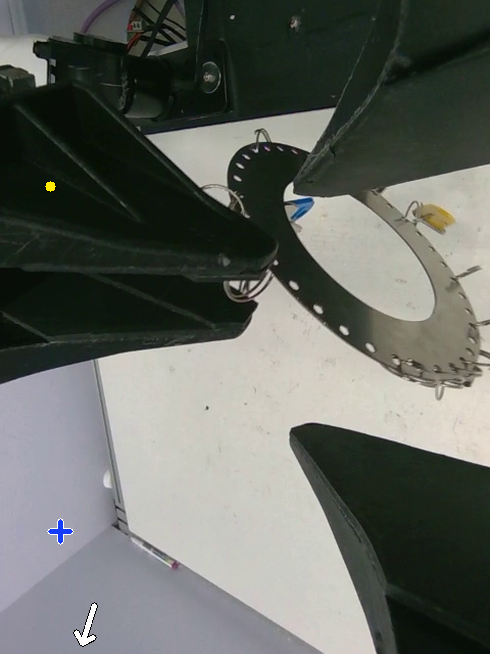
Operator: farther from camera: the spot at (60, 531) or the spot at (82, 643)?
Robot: the spot at (60, 531)
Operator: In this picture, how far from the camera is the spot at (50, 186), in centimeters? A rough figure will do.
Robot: 11 centimeters
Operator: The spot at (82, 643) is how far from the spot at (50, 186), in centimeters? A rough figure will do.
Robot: 83 centimeters
